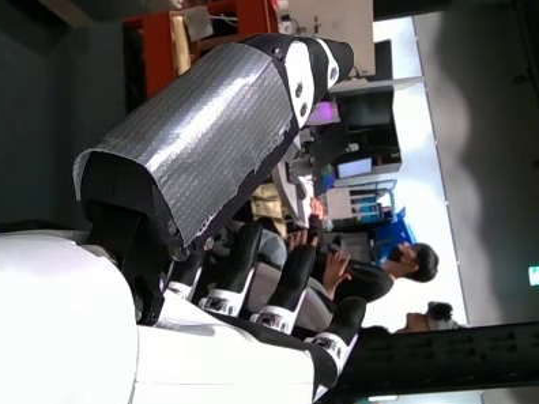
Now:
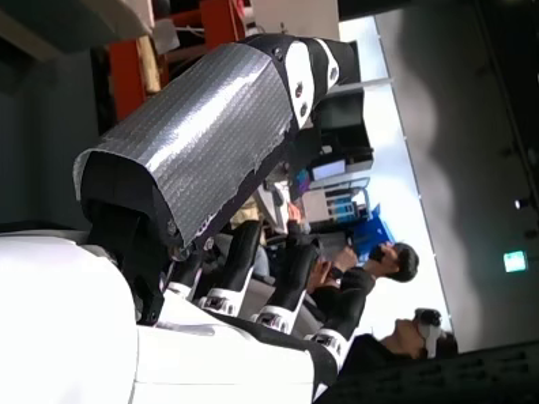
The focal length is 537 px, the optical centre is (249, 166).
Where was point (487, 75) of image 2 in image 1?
[525, 83]
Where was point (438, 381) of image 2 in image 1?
[429, 354]
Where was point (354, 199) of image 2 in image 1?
[379, 200]
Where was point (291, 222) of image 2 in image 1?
[314, 217]
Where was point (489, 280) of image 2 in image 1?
[512, 293]
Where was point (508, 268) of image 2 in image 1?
[533, 282]
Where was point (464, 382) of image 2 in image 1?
[454, 357]
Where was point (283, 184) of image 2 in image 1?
[308, 178]
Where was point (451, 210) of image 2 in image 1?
[478, 218]
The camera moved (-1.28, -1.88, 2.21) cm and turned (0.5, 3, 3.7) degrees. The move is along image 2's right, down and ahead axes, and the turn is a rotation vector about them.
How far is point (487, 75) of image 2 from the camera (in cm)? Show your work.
Match in image 1: (525, 83)
Lens distortion: small
Without the rotation = (525, 83) rotated by (-0.5, -3, -3.7) degrees = (484, 73)
Shift in x = 484 - 487 = -3 px, too small to triangulate
Depth by eye: about 558.5 cm
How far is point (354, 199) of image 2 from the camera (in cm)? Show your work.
Match in image 1: (379, 200)
Lens distortion: small
Without the rotation = (379, 200) rotated by (-0.5, -3, -3.7) degrees = (352, 197)
Shift in x = 352 - 354 = -2 px, too small to triangulate
Depth by eye: about 548.1 cm
